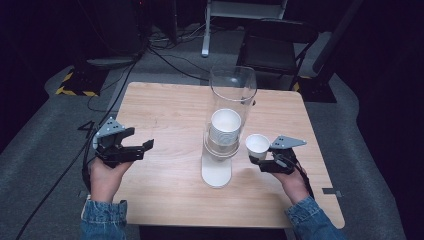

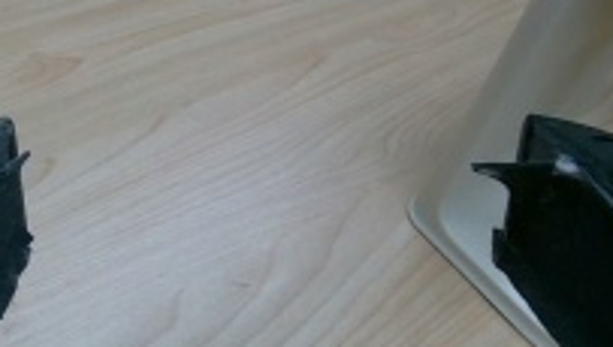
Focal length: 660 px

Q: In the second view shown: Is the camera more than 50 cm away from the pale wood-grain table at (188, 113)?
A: no
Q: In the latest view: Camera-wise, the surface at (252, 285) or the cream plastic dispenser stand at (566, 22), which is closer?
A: the cream plastic dispenser stand at (566, 22)
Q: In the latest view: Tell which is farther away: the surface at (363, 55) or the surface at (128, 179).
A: the surface at (363, 55)
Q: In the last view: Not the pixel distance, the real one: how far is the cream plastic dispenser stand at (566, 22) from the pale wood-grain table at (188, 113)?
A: 18.9 cm
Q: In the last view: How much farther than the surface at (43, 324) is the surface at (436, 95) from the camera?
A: 14.9 cm
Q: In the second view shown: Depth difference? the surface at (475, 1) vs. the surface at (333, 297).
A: 18.7 cm
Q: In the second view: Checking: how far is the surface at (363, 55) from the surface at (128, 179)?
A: 17.6 cm
